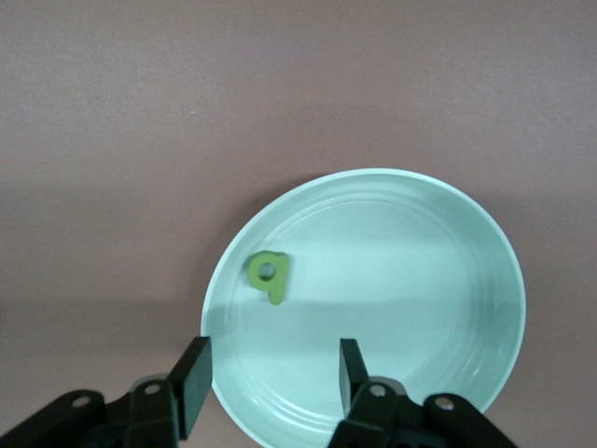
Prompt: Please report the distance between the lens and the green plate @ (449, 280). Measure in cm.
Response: Close to 23.6 centimeters.

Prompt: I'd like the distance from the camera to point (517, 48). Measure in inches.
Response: Roughly 8.5 inches.

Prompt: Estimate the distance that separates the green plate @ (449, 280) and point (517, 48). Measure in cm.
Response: That's roughly 14.8 centimeters.

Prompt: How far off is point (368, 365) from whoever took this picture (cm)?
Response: Close to 24.8 centimeters.

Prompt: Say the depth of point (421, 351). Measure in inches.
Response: 9.8 inches from the camera.

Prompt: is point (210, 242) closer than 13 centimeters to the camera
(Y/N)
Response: N

